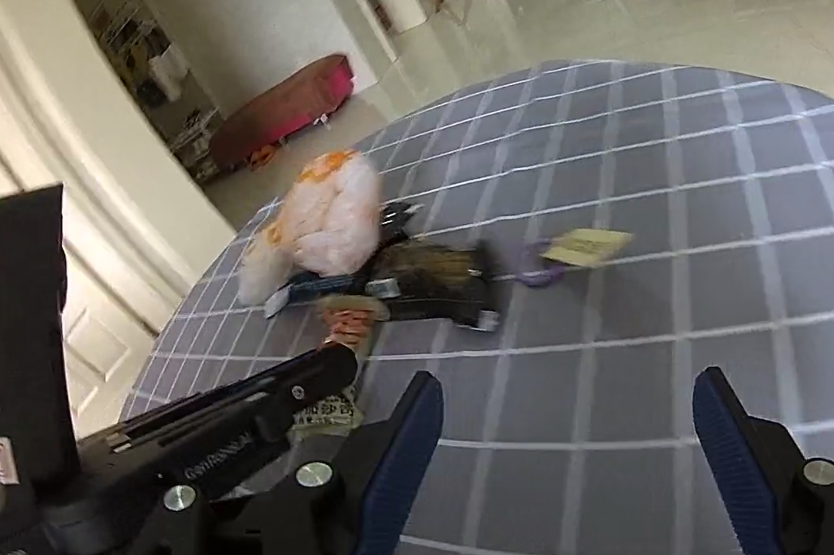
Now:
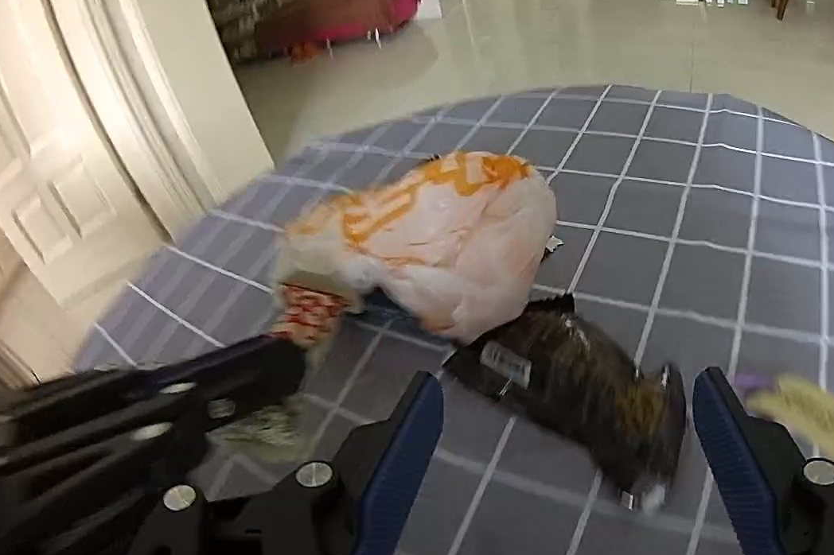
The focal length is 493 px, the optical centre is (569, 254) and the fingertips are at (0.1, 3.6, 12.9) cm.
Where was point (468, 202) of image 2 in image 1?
[322, 186]
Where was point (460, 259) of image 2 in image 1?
[327, 222]
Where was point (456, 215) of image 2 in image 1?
[317, 197]
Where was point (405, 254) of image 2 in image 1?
[297, 233]
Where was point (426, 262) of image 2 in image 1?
[309, 232]
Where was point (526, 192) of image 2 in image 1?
[349, 167]
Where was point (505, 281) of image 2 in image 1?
[349, 230]
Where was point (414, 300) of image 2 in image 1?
[303, 260]
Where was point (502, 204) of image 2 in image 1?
[340, 180]
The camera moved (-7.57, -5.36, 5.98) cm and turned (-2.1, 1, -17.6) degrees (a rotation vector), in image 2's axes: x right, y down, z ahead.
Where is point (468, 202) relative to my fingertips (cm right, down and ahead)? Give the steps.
In image 1: (322, 186)
Lens distortion: too large to triangulate
Depth by eye ≈ 14.1 cm
Right of the camera = (x - centre x) * depth / focal length = (468 - 569) * 14.1 / 493 = -2.9 cm
Down from the camera = (y - centre y) * depth / focal length = (202 - 254) * 14.1 / 493 = -1.5 cm
From the fingertips = (right, down, depth) - fingertips = (-2.9, -1.5, 14.1) - (0.1, 3.6, 12.9) = (-3.0, -5.1, 1.2) cm
Would closing now pinch that exact spot? no
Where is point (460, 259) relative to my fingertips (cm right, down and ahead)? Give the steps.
In image 1: (327, 222)
Lens distortion: too large to triangulate
Depth by eye ≈ 14.0 cm
Right of the camera = (x - centre x) * depth / focal length = (460 - 569) * 14.0 / 493 = -3.1 cm
Down from the camera = (y - centre y) * depth / focal length = (259 - 254) * 14.0 / 493 = 0.1 cm
From the fingertips = (right, down, depth) - fingertips = (-3.1, 0.1, 14.0) - (0.1, 3.6, 12.9) = (-3.2, -3.5, 1.1) cm
Would closing now pinch that exact spot? no
